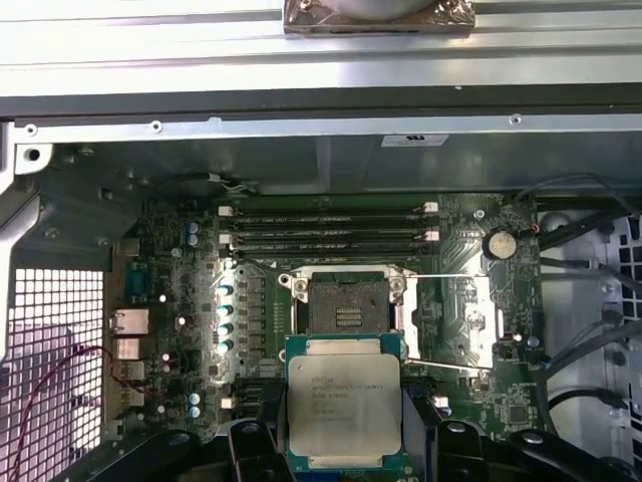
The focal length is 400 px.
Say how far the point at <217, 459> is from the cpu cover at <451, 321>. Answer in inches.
around 8.9 inches
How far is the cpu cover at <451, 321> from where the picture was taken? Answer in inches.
around 11.5 inches
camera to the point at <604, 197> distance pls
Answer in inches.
around 12.2 inches
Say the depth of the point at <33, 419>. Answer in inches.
around 7.8 inches
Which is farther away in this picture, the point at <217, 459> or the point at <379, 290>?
the point at <379, 290>
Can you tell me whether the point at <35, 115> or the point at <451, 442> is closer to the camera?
the point at <451, 442>
